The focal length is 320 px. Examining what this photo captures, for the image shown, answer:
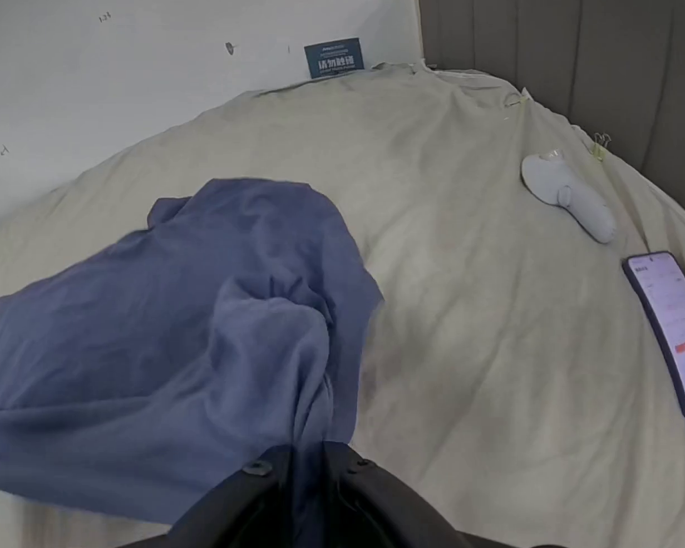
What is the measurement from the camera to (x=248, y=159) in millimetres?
464

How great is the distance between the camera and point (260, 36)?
79.0 cm

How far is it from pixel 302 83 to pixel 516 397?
3.243ft

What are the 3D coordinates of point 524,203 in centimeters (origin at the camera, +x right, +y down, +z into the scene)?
(19.6, -7.9, 30.4)

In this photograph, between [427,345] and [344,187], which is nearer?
[427,345]

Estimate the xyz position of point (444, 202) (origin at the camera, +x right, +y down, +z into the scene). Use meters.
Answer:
(0.106, -0.075, 0.317)

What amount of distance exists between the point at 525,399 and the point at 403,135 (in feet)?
1.232

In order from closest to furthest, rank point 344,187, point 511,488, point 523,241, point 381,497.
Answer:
point 381,497
point 511,488
point 523,241
point 344,187

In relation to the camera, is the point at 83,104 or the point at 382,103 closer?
the point at 382,103

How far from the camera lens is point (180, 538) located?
4.3 cm

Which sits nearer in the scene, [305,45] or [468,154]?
[468,154]

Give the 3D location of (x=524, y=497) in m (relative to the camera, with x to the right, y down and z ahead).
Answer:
(0.116, 0.131, 0.140)

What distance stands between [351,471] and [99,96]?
123.6 cm

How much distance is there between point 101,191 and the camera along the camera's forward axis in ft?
1.850

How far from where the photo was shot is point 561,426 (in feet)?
0.538

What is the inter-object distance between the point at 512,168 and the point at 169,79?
3.302ft

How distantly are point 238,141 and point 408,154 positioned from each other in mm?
321

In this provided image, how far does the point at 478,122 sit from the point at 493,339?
14.72 inches

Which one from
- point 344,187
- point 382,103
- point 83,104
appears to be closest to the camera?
point 344,187

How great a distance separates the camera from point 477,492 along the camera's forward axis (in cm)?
14.9

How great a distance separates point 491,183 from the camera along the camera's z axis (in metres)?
0.328

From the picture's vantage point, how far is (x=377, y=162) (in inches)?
15.22

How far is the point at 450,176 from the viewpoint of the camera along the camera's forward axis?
346 millimetres
